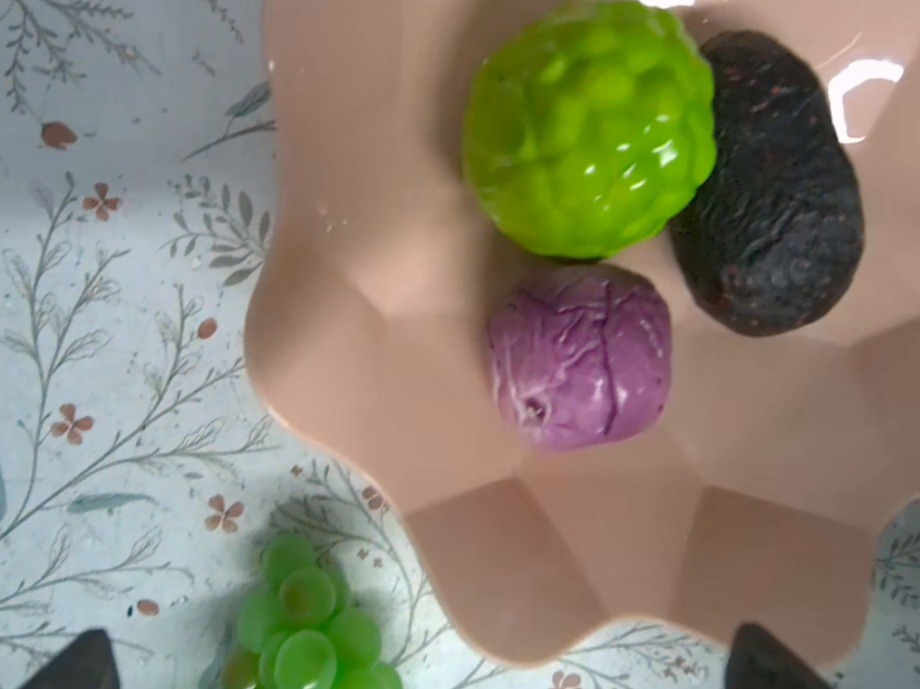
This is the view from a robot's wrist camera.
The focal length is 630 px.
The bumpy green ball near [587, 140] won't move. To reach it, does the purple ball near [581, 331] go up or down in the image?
Up.
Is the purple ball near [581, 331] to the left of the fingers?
No.
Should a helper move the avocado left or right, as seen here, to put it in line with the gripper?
Left.
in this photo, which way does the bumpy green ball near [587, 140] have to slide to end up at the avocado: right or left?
Right.
